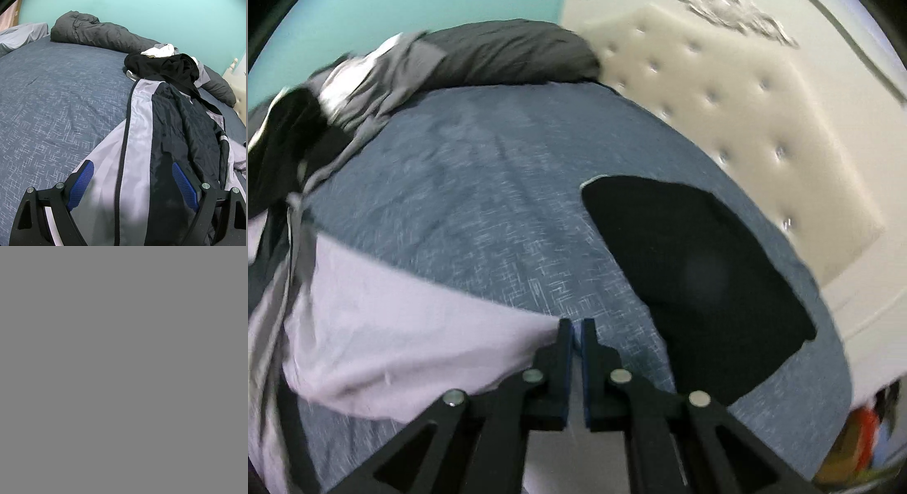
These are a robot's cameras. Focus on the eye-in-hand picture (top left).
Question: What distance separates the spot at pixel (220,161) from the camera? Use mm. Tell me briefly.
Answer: Estimated at 225 millimetres.

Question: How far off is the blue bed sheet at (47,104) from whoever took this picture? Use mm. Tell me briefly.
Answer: Estimated at 221 millimetres.

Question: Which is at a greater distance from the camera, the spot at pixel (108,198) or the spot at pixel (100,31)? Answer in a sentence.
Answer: The spot at pixel (100,31) lies farther out.

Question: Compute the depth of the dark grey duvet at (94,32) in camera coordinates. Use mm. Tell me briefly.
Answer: Somewhere near 550 millimetres.

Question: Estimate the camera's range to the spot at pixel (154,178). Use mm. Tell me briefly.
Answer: 168 millimetres or so.

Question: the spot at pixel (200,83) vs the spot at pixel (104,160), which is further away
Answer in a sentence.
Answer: The more distant is the spot at pixel (200,83).

